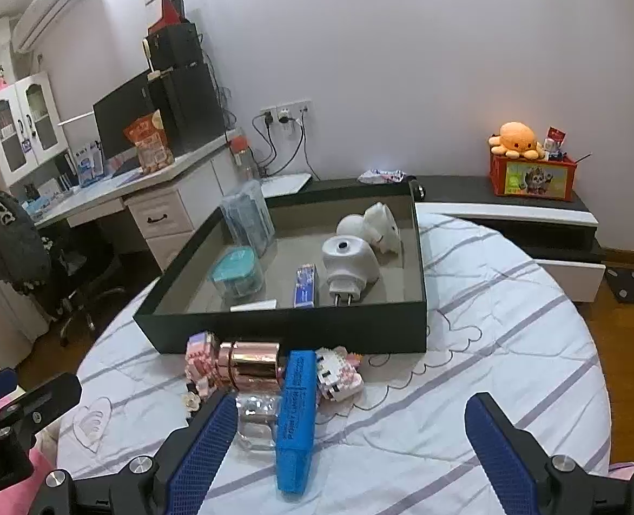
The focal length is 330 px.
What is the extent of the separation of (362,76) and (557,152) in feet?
2.736

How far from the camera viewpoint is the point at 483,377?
21.5cm

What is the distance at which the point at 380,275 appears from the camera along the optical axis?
0.339m

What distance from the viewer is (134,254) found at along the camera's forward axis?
2.278m

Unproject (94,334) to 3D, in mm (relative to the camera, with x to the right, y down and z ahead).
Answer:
(-1307, 385, 1595)

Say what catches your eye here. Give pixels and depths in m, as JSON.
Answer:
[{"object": "round table", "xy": [463, 370], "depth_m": 0.226}, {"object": "white plug", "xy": [347, 263], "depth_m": 0.305}, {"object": "black tray", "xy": [302, 325], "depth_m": 0.256}, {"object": "blue bar", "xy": [296, 403], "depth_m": 0.211}, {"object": "copper cylinder", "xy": [249, 363], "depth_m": 0.240}, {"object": "teal box", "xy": [236, 269], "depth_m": 0.358}]

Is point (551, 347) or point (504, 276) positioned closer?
point (551, 347)

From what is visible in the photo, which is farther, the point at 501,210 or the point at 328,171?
the point at 328,171

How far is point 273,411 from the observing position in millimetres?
223

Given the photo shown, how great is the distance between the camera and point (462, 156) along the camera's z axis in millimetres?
1273

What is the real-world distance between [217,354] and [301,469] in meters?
0.118

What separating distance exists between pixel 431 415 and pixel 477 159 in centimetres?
132.4

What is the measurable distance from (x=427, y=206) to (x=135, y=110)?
1.431m

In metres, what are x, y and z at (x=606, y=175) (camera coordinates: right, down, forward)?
(1.259, -0.439, 1.044)

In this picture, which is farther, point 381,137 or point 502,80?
point 381,137

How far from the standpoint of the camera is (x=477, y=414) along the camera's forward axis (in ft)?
0.293

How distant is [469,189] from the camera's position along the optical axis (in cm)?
118.7

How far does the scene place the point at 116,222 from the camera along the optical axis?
213.3cm
